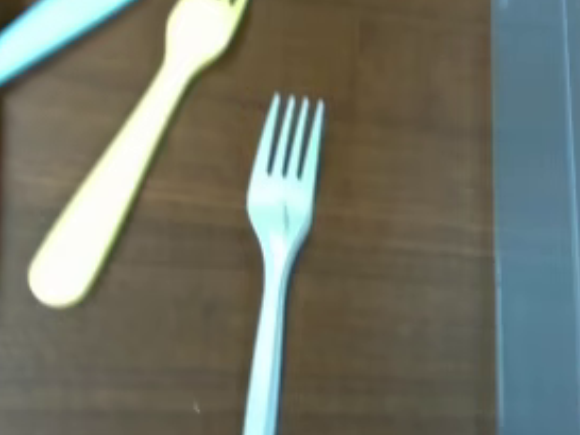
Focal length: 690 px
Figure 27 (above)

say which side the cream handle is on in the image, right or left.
Left.

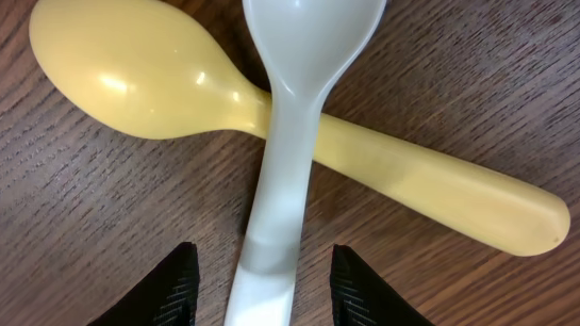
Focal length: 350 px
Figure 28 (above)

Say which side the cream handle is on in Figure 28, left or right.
Right.

